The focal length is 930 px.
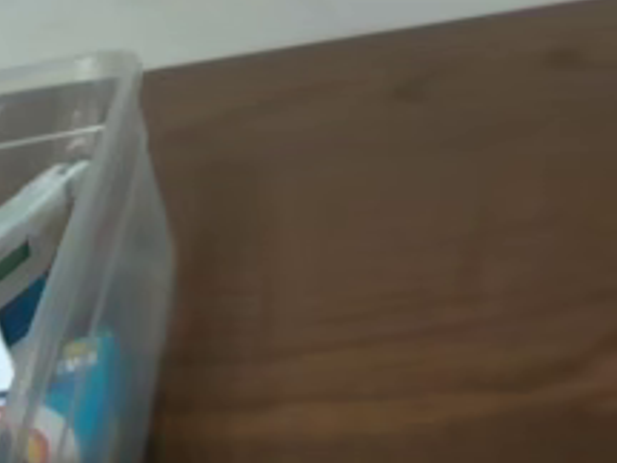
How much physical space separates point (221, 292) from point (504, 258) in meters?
0.12

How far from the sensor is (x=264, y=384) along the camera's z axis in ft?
1.19

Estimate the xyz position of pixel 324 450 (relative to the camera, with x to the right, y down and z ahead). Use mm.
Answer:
(6, 76, 330)

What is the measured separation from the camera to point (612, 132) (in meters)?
0.45

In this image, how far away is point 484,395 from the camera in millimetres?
334

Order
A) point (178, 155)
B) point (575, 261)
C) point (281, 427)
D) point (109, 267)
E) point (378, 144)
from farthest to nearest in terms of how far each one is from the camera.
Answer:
point (178, 155), point (378, 144), point (575, 261), point (281, 427), point (109, 267)

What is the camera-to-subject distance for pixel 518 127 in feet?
1.56

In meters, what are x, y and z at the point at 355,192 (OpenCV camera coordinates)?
(0.024, -0.020, 0.458)

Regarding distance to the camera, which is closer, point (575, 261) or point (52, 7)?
point (575, 261)

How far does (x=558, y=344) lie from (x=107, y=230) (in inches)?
6.68

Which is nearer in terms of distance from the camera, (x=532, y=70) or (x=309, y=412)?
(x=309, y=412)

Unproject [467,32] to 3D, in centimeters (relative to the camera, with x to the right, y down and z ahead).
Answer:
(10.1, -12.7, 58.0)

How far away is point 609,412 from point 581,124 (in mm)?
195

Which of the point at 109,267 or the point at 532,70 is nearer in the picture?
the point at 109,267

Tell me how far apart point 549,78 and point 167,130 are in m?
0.23

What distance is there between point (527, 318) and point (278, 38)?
0.993ft

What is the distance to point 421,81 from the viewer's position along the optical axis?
1.777ft

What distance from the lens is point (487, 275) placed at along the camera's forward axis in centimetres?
38.6

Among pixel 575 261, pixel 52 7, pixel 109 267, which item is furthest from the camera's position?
pixel 52 7

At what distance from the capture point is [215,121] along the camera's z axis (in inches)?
21.79

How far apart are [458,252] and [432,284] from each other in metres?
0.02

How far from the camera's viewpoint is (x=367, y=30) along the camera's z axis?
59.0 centimetres

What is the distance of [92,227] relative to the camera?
0.30 metres
